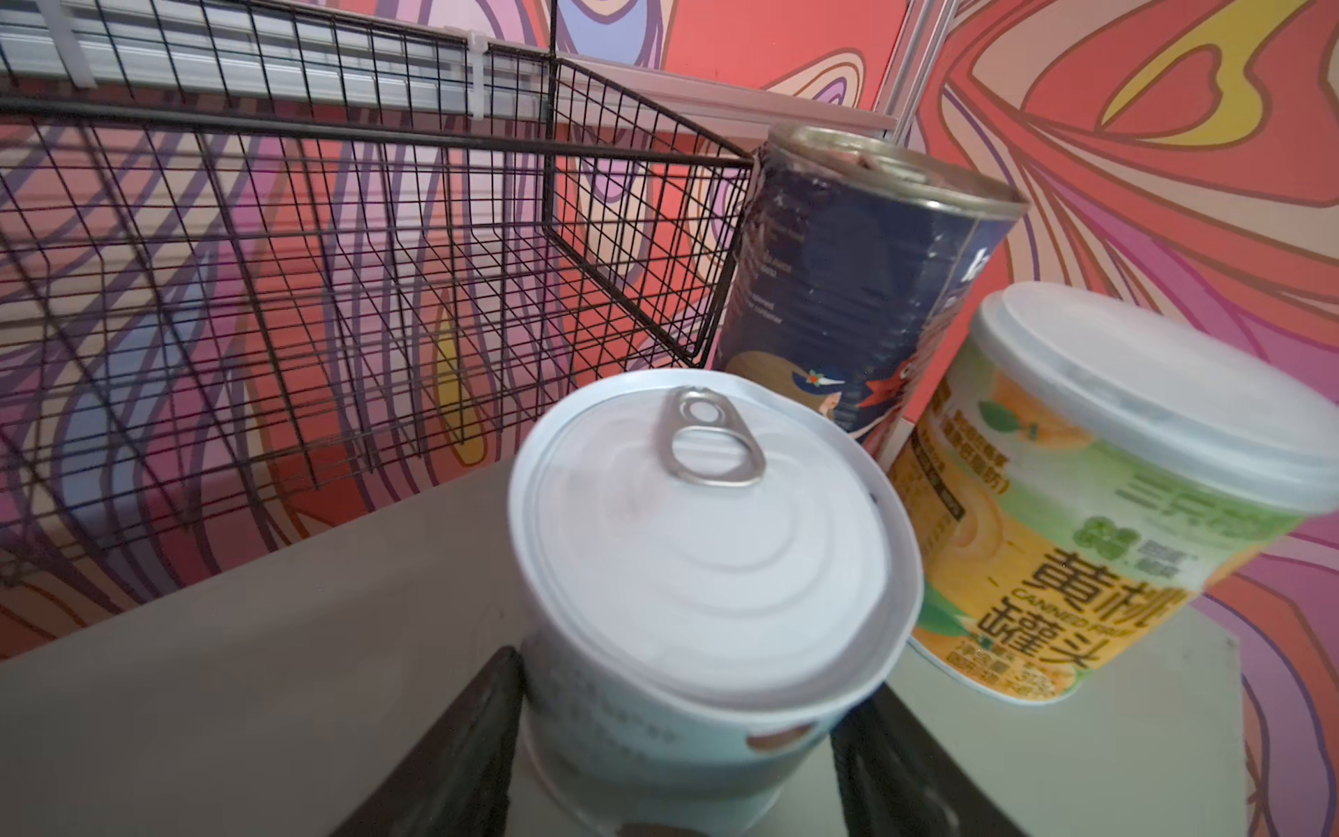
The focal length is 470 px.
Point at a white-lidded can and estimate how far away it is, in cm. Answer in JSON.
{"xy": [713, 536], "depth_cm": 7.6}
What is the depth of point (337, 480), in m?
0.333
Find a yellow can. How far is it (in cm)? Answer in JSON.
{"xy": [1113, 455], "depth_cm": 9.4}
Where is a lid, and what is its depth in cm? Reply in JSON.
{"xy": [913, 178], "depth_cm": 11.8}
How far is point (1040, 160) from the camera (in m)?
0.432
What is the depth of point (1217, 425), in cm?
8.8
